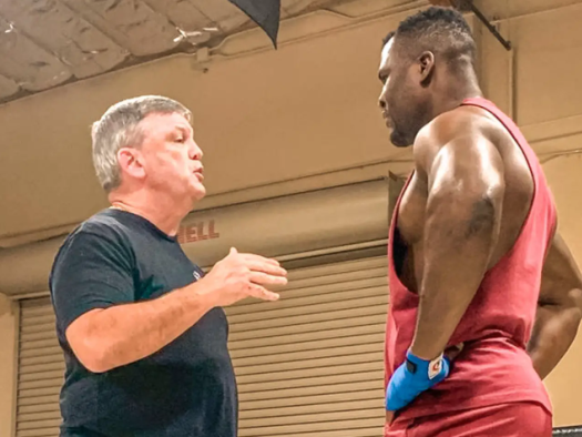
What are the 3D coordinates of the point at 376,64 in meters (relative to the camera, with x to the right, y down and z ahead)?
(0.38, -0.69, 4.96)

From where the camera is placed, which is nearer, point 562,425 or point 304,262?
point 562,425

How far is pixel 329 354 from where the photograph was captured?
4.85 metres

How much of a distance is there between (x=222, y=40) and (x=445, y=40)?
349 cm

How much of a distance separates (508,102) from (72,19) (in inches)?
84.1

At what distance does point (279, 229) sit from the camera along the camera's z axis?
4.86 metres

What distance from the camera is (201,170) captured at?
7.64 ft

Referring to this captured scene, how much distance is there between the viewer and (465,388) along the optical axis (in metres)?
1.81

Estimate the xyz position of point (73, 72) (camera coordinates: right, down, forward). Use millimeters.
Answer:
(-1147, -769, 5829)

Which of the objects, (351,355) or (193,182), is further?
(351,355)

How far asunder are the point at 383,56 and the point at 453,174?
1.59 ft

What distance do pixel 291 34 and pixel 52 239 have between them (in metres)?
1.56

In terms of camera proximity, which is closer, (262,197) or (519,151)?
(519,151)

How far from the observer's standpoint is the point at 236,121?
536cm

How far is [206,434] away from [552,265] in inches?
30.9

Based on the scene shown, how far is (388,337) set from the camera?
2008 millimetres

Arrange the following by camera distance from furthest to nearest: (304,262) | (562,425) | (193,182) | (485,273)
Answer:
1. (304,262)
2. (562,425)
3. (193,182)
4. (485,273)

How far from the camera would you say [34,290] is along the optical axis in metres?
5.55

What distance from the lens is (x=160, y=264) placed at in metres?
2.16

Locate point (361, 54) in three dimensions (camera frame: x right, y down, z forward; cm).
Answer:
(32, -75, 503)

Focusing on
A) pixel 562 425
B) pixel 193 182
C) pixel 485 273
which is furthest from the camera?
pixel 562 425

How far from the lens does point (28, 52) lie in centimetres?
564

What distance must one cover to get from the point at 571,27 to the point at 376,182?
1038mm
